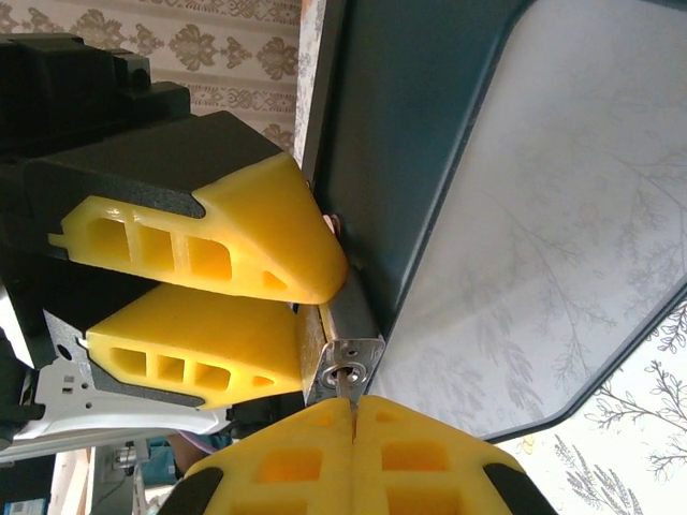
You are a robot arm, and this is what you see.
(1) Please report the distance between the lens and the point at (67, 180). Report lengths in mm.
Solution: 87mm
(2) Please report the distance between the lens and the point at (668, 377). Report lengths in mm.
Solution: 158mm
(3) Please report the distance between the lens and the point at (33, 353). Report lengths in mm.
Solution: 124mm
(4) Please report the distance between the lens and the point at (253, 151). Report lengths in mm.
Solution: 107mm
